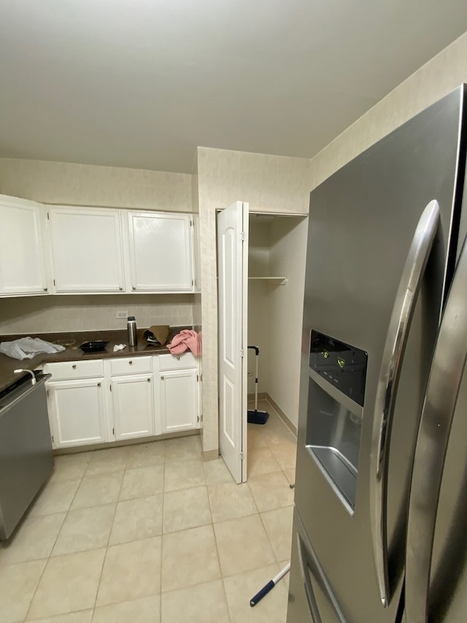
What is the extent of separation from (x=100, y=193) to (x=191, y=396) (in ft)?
6.59

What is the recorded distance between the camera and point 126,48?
1123mm

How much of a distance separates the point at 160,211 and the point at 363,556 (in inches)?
101

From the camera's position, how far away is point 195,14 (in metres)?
0.98

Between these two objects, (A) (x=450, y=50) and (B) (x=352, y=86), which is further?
(B) (x=352, y=86)

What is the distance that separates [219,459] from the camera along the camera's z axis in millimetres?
2234

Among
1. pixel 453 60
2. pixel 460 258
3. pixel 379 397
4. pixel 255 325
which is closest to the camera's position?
pixel 460 258

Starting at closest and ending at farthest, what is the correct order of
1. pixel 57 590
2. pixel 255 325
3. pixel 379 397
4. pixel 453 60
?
pixel 379 397, pixel 453 60, pixel 57 590, pixel 255 325

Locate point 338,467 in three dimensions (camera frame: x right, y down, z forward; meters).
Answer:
(0.32, 0.46, 0.77)

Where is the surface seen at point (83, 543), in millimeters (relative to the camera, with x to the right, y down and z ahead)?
(-891, 1374, 1531)

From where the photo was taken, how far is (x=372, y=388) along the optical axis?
54 centimetres

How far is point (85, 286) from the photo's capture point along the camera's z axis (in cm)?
232

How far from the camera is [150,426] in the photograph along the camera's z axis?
7.70 ft

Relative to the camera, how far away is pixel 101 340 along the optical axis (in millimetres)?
2582

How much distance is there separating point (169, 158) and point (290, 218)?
1.18 m

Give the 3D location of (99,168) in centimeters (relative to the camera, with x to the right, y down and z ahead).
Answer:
(-118, -126, 227)

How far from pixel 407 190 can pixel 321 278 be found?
309mm

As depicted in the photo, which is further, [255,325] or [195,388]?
[255,325]

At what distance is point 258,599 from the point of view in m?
1.25

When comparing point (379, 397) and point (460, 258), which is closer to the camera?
point (460, 258)

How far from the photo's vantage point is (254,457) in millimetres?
2238

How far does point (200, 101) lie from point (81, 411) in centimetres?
242

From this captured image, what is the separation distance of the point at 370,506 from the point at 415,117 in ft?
2.34
